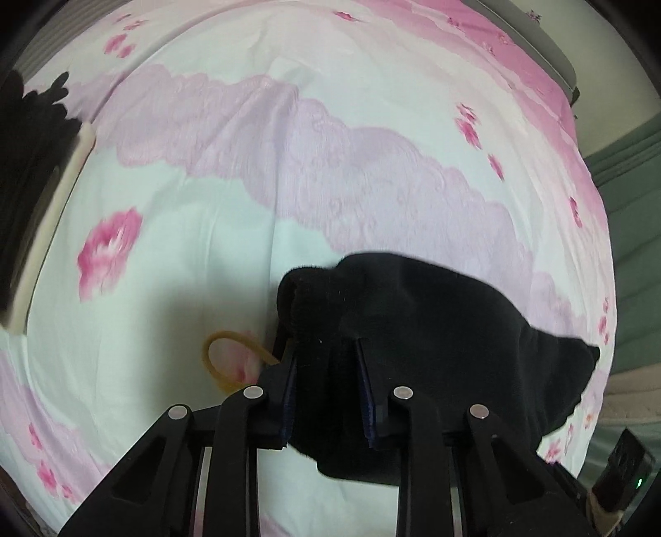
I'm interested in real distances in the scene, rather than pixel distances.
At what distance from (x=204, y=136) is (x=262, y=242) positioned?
0.113 meters

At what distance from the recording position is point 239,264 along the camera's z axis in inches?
6.17

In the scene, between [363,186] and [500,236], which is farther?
[500,236]

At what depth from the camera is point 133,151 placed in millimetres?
157

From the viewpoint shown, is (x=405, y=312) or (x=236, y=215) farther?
(x=236, y=215)

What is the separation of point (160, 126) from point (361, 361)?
250 millimetres

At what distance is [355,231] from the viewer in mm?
186

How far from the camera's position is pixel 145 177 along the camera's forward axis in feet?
0.503

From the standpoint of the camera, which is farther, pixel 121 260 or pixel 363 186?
pixel 363 186

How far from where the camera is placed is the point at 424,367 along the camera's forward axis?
129mm

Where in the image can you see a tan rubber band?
(225,363)

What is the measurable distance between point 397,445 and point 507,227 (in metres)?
0.261

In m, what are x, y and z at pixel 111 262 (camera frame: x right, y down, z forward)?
(-0.150, -0.013, 0.130)

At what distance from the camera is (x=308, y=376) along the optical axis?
0.103 metres

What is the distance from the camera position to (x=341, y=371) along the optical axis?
108mm

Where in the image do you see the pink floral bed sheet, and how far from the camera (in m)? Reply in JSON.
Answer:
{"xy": [330, 145], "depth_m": 0.189}

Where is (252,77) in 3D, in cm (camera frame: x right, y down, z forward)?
(-7.4, -20.0, 18.3)

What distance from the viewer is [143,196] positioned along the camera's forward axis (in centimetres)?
14.9

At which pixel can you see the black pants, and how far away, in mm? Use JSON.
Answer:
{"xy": [413, 322], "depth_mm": 132}

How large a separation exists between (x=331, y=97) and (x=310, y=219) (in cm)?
13.1
